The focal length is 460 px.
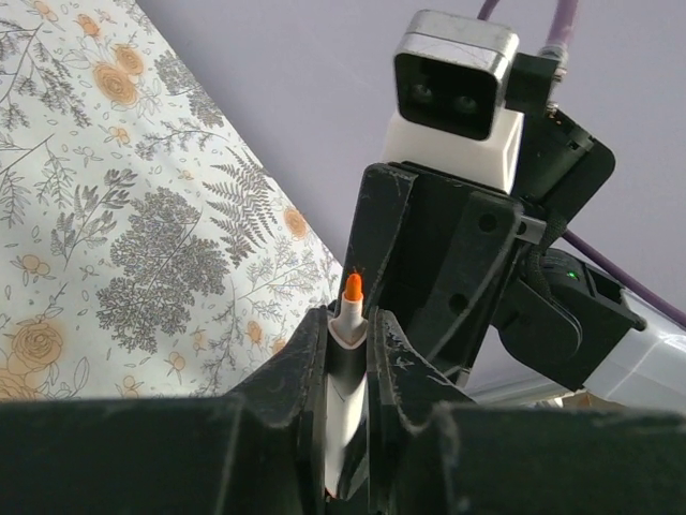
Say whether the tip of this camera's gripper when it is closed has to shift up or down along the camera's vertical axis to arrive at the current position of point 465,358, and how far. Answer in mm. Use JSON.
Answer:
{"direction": "down", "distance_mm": 26}

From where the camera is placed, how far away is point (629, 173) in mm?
495

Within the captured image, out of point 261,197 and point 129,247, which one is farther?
point 261,197

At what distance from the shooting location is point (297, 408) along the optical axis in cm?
7.0

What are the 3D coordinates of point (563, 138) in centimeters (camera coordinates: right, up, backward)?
(11.2, 6.0, -22.9)

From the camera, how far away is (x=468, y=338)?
0.660ft

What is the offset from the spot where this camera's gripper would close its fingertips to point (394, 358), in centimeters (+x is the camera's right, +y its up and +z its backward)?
(0.7, -0.1, 5.2)

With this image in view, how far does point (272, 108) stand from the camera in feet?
1.759

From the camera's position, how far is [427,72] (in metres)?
0.172

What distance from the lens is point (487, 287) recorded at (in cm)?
17.6

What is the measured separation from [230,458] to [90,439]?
1.0 centimetres

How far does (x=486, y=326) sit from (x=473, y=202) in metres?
0.066

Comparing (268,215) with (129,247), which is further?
(268,215)

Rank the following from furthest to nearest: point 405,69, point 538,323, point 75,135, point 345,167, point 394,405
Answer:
point 345,167 > point 75,135 > point 538,323 > point 405,69 > point 394,405

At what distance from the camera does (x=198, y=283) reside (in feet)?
1.314

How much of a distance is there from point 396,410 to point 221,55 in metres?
0.526

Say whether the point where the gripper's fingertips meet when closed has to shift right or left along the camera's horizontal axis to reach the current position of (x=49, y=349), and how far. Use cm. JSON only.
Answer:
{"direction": "left", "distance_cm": 18.0}

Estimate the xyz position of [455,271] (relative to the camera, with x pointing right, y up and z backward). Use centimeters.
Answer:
(4.4, -0.6, -17.8)

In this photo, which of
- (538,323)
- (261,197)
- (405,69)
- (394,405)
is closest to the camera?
(394,405)

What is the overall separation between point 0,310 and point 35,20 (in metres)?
0.236

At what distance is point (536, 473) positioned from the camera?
0.030 m

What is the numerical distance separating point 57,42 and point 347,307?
385 mm

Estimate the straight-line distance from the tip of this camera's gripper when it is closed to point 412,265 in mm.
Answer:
61

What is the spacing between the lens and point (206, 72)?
20.54 inches

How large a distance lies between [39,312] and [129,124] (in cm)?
18.8

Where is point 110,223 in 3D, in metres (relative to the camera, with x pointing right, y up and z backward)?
(-0.173, 0.025, -0.350)

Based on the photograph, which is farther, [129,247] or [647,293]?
[129,247]
